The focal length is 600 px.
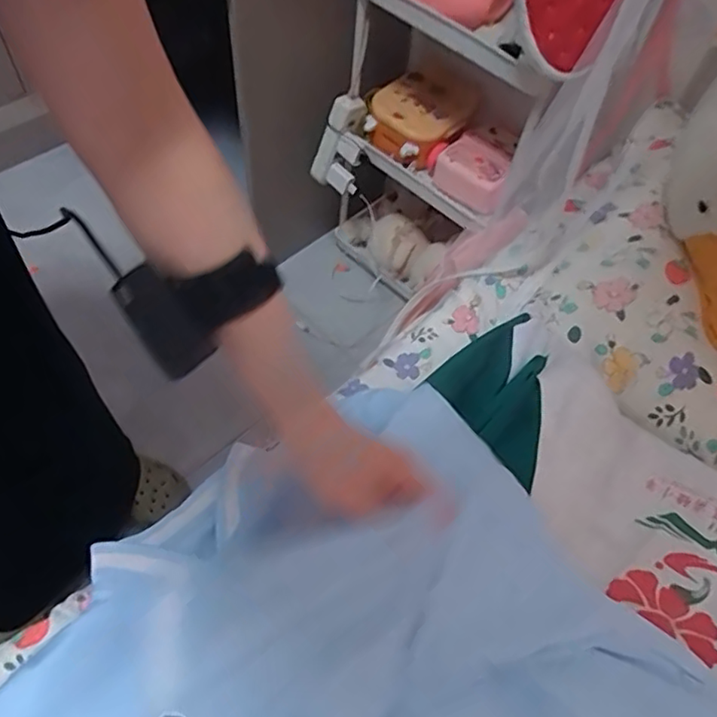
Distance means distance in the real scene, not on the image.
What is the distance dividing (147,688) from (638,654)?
345mm

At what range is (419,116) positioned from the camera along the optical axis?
1.052 m

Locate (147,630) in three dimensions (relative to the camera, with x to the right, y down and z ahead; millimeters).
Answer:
(-154, 199, 441)

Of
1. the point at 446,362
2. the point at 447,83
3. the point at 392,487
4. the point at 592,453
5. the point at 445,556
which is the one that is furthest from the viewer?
the point at 447,83

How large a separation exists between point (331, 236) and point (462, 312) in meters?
0.761

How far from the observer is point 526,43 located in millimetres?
701

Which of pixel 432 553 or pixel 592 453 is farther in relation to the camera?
pixel 592 453

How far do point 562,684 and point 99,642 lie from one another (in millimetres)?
328

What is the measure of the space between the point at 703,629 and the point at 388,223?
37.62 inches

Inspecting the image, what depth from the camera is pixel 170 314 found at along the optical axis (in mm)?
371

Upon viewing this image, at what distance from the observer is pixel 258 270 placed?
38.9 centimetres

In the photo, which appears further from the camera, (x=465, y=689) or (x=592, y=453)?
(x=592, y=453)

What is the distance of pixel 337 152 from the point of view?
1071mm

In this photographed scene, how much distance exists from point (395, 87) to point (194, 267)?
0.847 m

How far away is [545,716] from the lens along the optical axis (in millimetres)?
405

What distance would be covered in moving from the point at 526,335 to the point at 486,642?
11.14 inches

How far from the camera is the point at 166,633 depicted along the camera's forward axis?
0.441 m

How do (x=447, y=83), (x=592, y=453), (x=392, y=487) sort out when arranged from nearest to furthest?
1. (x=392, y=487)
2. (x=592, y=453)
3. (x=447, y=83)

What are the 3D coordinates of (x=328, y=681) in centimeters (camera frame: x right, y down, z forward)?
(-2.1, 23.2, 43.2)

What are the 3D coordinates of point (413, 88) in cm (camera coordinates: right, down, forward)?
(10.0, -49.6, 110.5)

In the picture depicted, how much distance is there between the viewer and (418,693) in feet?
1.387

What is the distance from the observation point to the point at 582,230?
2.253ft

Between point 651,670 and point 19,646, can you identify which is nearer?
point 651,670
